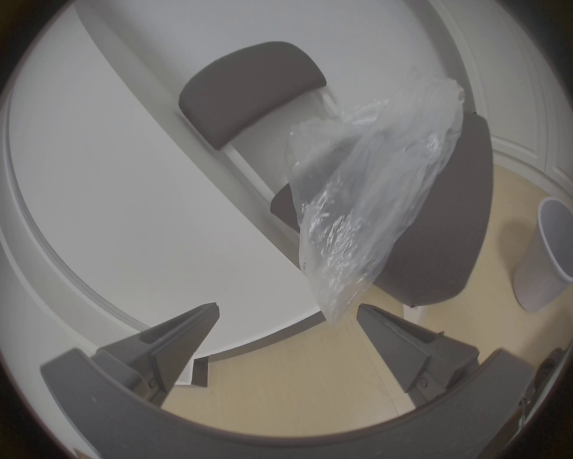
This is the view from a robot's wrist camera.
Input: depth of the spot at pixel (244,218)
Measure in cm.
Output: 26.5cm
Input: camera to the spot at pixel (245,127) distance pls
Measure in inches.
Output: 12.3in
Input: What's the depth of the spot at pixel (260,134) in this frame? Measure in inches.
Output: 16.3in
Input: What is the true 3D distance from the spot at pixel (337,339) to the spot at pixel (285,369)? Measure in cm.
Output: 23.3cm
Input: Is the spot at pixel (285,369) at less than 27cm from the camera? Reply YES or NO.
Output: NO
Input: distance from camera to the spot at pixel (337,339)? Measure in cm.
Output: 43.7cm
